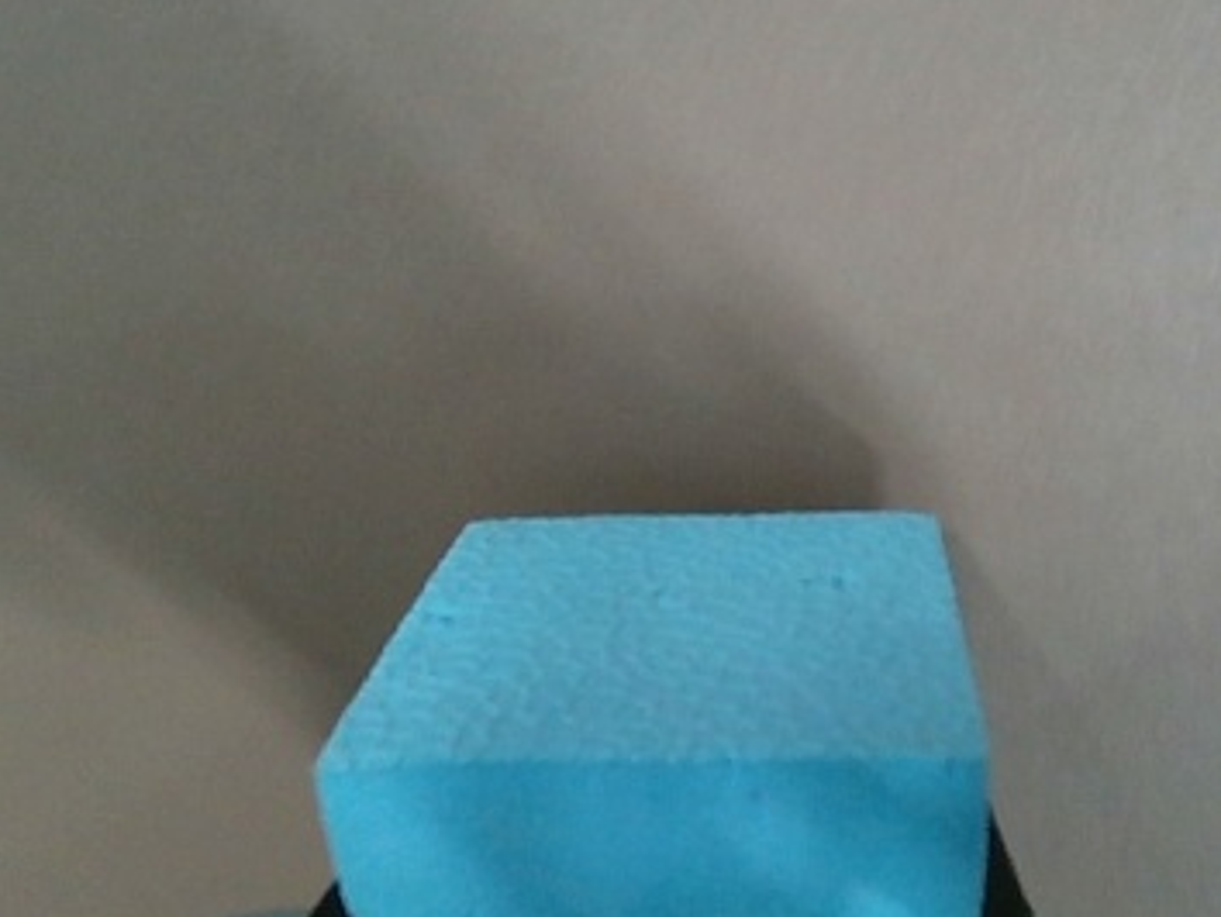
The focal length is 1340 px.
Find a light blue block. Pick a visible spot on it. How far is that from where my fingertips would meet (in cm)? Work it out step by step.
Where the fingertips would meet: pixel (696, 892), depth: about 16.4 cm
Light blue block: pixel (650, 777), depth: about 11.4 cm
Forward = object depth - fingertip depth = 11.4 - 16.4 = -5.0 cm
Right of the fingertips: about -0.1 cm
Down from the fingertips: about -2.9 cm
Total distance = sqrt(forward^2 + right^2 + down^2) = sqrt((-5.0)^2 + (-0.1)^2 + (-2.9)^2) = 5.8 cm
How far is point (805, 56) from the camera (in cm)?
16.4
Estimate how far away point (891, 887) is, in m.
0.12
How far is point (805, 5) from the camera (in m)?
0.16
